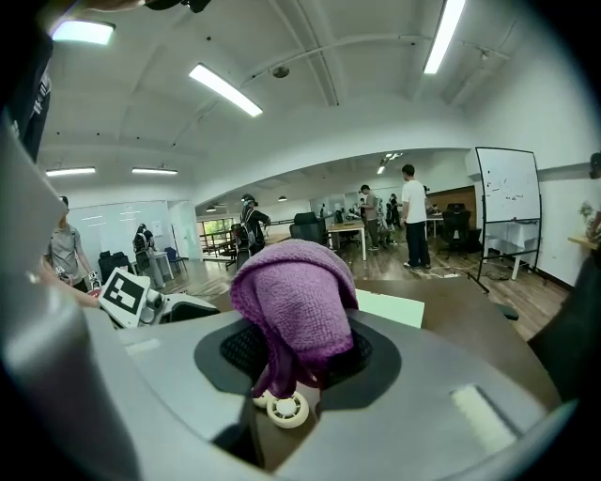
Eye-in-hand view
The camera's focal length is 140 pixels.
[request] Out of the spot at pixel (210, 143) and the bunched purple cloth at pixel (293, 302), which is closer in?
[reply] bunched purple cloth at pixel (293, 302)
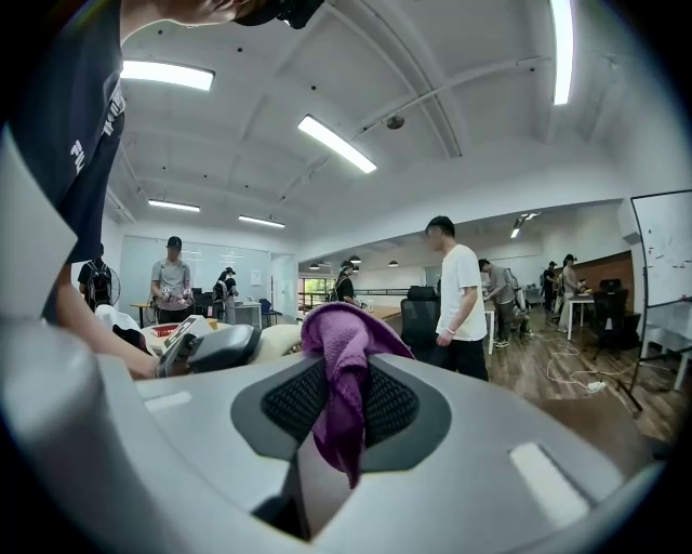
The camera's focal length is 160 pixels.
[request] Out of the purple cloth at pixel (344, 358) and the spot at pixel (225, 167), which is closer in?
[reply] purple cloth at pixel (344, 358)
